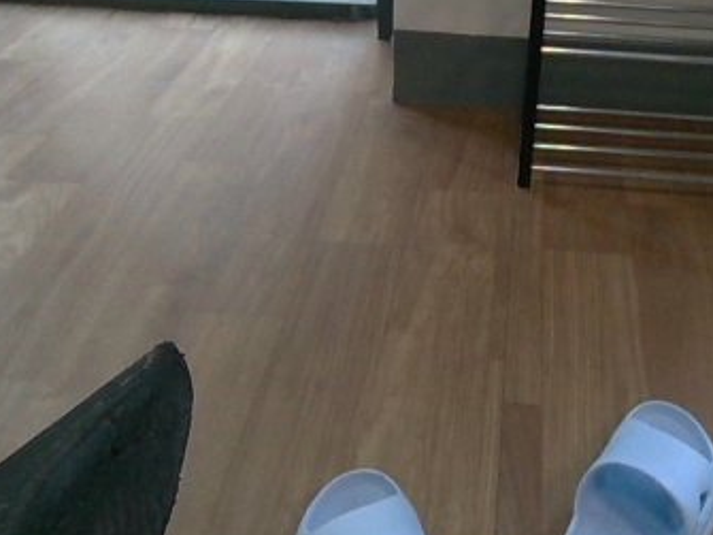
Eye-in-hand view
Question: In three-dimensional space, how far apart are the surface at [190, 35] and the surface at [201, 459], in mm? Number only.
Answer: 998

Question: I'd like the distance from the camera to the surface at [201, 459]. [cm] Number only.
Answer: 75.6

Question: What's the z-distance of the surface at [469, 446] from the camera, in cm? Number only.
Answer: 74.5

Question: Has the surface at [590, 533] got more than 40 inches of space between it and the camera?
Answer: No

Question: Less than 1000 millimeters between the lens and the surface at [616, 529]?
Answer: Yes

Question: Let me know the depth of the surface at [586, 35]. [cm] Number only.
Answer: 115.1

